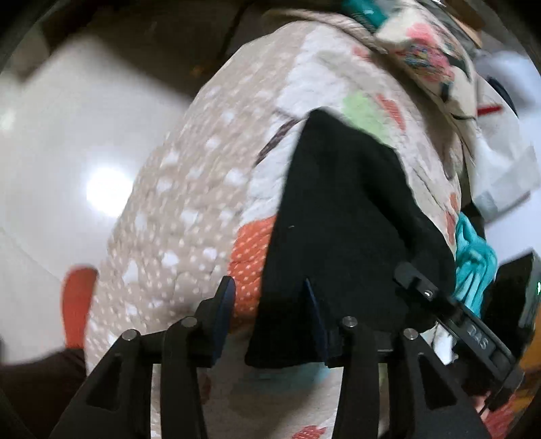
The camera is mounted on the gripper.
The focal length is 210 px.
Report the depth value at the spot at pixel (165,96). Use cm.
Close to 42.6 centimetres.
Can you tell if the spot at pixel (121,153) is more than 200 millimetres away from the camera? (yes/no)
yes
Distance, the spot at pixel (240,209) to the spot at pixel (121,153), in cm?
Around 43.3 centimetres, point to point.
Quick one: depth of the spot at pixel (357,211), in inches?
Its depth is about 6.2 inches.
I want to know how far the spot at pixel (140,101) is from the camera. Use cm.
The spot at pixel (140,101) sits about 39.2 centimetres away.
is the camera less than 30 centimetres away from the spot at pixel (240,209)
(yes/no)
yes
